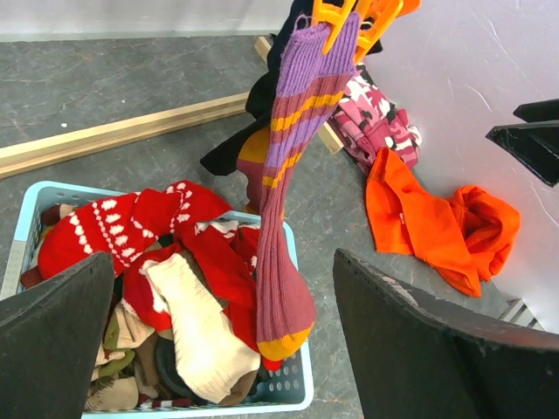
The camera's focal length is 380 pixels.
Toward the sock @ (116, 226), the basket @ (284, 394) must move in the image in this vertical direction: up.
Since the basket @ (284, 394) won't move, the sock must go to the right in the image to meet it.
